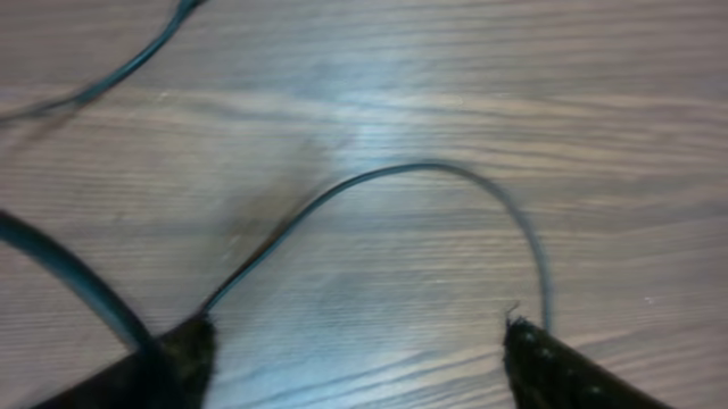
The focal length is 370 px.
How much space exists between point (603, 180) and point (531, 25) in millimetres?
112

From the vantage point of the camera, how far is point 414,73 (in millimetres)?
221

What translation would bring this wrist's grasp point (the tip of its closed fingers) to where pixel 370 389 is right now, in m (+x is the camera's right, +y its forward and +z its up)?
(0.004, 0.143, -0.085)

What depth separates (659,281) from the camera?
262 mm

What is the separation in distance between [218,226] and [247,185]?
29 millimetres

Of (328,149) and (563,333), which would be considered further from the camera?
(563,333)

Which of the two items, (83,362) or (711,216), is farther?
(711,216)

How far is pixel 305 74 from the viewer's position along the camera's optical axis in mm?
212

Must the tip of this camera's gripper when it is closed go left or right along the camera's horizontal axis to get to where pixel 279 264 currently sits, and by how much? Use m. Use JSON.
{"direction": "left", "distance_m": 0.051}

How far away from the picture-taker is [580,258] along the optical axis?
25.1cm

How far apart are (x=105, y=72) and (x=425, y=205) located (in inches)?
7.65

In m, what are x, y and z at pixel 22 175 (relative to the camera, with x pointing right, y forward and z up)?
(-0.184, 0.196, 0.016)

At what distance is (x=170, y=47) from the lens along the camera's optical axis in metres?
0.200

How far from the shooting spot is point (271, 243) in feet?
0.718

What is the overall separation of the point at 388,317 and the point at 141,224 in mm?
156

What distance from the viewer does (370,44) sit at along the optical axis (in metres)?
0.216

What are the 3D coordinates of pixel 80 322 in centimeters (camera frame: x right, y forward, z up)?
(-16.2, 20.8, -6.6)

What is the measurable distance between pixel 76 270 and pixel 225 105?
0.409 feet

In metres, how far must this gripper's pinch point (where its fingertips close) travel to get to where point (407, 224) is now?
0.139

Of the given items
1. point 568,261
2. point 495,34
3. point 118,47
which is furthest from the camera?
point 568,261

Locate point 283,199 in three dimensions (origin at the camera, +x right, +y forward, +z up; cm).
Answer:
(-4.8, 21.8, 0.4)

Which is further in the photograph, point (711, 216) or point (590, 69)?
point (711, 216)

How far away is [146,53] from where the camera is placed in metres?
0.199

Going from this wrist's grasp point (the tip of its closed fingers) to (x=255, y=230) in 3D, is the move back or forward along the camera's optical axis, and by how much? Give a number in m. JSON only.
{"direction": "forward", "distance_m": 0.122}

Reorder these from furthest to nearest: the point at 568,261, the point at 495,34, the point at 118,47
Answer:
1. the point at 568,261
2. the point at 495,34
3. the point at 118,47

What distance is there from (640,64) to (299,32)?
0.731ft

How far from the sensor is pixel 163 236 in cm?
21.0
